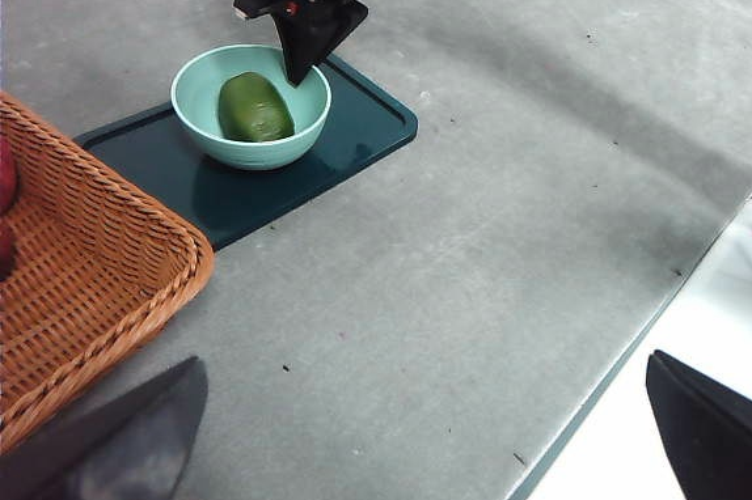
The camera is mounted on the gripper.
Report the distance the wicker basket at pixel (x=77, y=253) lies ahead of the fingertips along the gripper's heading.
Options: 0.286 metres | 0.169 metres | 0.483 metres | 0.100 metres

0.286 metres

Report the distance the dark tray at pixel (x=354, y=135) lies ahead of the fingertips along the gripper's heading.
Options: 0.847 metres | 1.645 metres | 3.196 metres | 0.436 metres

0.436 metres

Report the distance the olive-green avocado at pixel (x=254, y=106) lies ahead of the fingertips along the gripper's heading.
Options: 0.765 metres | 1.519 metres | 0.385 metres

0.385 metres

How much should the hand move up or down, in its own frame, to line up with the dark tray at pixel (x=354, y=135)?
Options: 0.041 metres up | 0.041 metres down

0.041 metres down

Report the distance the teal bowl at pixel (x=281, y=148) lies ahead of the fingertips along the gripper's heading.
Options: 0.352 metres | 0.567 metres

0.352 metres

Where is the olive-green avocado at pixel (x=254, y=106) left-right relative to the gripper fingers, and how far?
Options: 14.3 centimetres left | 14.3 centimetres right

14.3 centimetres left

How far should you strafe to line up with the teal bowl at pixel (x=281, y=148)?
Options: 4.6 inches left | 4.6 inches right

4.6 inches left

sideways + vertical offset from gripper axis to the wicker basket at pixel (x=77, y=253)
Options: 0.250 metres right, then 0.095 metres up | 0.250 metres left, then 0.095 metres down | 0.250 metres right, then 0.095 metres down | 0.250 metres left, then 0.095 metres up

0.250 metres left, then 0.095 metres down

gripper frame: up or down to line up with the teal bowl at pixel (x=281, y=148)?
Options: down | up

down

